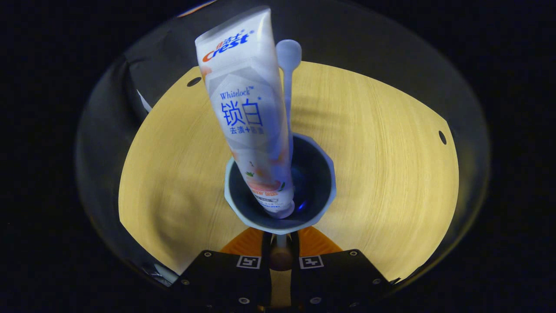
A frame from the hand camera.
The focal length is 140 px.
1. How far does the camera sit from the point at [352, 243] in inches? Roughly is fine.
6
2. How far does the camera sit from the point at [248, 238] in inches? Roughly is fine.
4
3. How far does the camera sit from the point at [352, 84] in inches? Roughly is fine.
10
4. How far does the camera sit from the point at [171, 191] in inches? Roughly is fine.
7
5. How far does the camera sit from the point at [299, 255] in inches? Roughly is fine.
3
